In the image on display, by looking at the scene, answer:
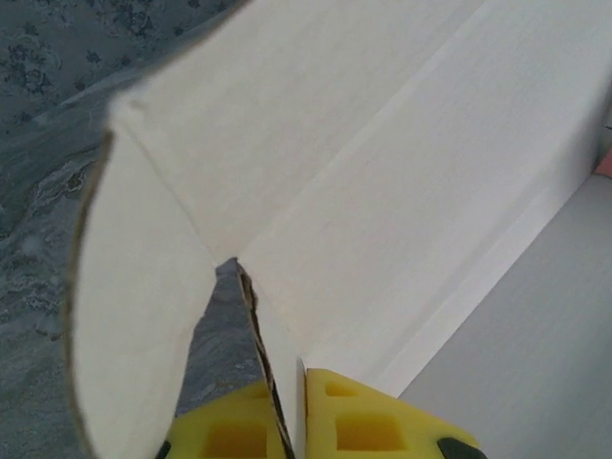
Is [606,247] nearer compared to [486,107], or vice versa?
[486,107]

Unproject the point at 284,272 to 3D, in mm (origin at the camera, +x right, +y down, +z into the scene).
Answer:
(-4, 8, 81)

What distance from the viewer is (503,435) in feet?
0.588

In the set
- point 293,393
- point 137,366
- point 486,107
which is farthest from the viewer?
point 486,107

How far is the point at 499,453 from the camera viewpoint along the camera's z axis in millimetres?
176

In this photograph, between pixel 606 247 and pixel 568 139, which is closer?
pixel 568 139

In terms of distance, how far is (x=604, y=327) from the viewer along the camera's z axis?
0.638 feet

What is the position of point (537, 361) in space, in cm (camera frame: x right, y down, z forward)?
(10.5, 6.0, 19.2)

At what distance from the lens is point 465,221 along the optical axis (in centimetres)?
14.4

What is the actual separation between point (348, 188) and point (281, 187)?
0.020m

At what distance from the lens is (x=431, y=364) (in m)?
0.200

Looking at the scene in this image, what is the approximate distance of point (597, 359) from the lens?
18.8 cm

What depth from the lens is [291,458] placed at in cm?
5.6

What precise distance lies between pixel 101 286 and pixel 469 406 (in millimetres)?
186

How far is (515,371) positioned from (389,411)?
14.9 centimetres

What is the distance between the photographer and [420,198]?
11.3cm

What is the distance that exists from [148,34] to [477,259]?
0.403 meters

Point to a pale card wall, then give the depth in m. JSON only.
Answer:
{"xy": [377, 171], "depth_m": 0.091}
